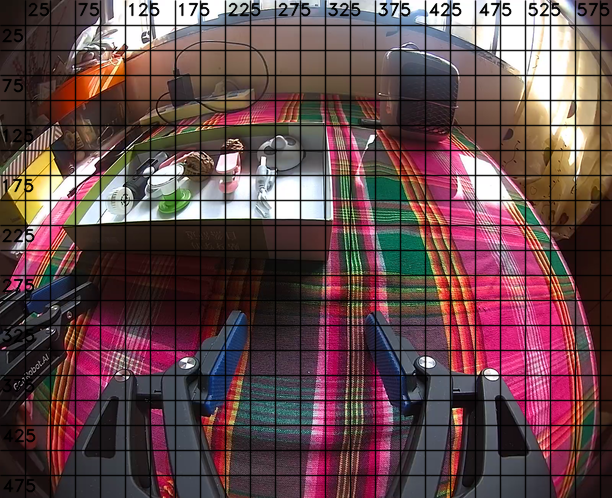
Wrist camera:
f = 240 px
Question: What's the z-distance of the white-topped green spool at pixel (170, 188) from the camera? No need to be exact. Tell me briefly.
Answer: Close to 16 centimetres.

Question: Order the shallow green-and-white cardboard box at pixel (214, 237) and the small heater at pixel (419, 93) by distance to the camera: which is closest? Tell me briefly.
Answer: The shallow green-and-white cardboard box is nearer the lens.

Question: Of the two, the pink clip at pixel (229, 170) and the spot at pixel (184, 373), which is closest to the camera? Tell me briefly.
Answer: The nearer one is the spot at pixel (184, 373).

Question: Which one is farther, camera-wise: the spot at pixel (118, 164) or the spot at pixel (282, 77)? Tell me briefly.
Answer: the spot at pixel (282, 77)

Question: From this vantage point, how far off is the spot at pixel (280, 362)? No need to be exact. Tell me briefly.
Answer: Depth: 11 centimetres.

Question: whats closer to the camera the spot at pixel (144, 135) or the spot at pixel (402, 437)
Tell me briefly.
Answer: That would be the spot at pixel (402, 437).

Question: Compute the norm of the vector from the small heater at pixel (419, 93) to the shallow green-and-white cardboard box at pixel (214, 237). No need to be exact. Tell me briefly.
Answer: Close to 29 centimetres.

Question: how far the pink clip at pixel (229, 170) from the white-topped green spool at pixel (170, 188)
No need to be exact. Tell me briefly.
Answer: About 5 centimetres.

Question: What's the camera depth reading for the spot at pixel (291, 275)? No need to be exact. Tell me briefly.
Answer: Roughly 14 centimetres.

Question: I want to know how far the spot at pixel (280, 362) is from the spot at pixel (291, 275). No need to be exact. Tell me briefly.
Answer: Approximately 5 centimetres.

